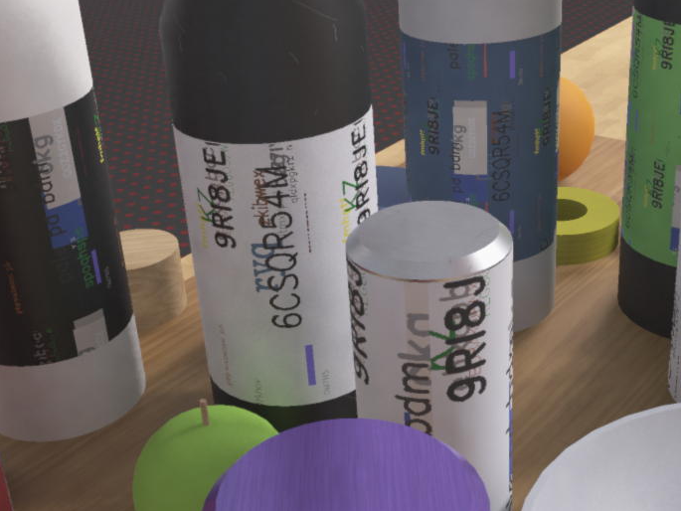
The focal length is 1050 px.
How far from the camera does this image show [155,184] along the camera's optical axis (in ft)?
8.56

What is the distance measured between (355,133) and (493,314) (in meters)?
0.10

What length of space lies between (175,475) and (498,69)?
0.23 metres

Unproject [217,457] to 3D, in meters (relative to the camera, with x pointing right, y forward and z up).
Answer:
(-0.043, 0.366, -0.071)

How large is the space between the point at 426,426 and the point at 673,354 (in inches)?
6.62

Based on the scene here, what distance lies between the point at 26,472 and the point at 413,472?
0.865 ft

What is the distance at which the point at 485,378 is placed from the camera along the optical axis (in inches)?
12.97

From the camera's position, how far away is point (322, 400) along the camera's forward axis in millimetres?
414

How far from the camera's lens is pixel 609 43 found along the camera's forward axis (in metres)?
0.99

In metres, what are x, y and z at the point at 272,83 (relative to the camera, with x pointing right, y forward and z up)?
(-0.023, 0.355, 0.059)

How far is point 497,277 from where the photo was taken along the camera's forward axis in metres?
0.32

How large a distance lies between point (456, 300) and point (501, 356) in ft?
0.10

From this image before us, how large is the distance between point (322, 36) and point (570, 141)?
1.094 ft

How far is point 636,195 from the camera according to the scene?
0.50 meters

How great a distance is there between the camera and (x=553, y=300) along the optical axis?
1.787ft

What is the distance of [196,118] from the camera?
0.37 meters

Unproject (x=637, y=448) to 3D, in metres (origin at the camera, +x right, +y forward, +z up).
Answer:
(0.110, 0.386, -0.071)

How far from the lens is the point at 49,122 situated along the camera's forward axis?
16.38 inches
